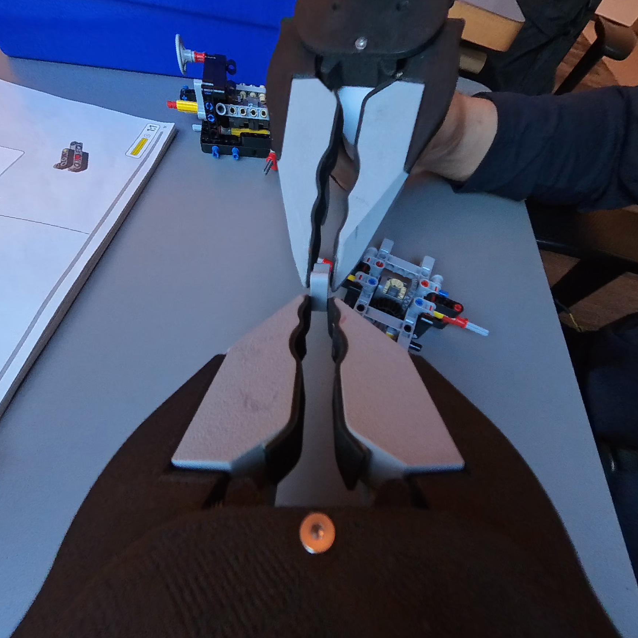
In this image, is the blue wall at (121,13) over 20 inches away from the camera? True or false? False
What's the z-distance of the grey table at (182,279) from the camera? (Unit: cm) It's roughly 19.0 centimeters from the lens.
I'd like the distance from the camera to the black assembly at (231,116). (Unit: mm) Roughly 241 millimeters from the viewpoint.
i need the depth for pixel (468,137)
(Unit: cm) 25.3 centimeters or so.
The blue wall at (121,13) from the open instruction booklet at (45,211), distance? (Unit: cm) About 19.5 centimeters.
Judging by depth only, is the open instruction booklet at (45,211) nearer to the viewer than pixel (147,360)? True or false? False
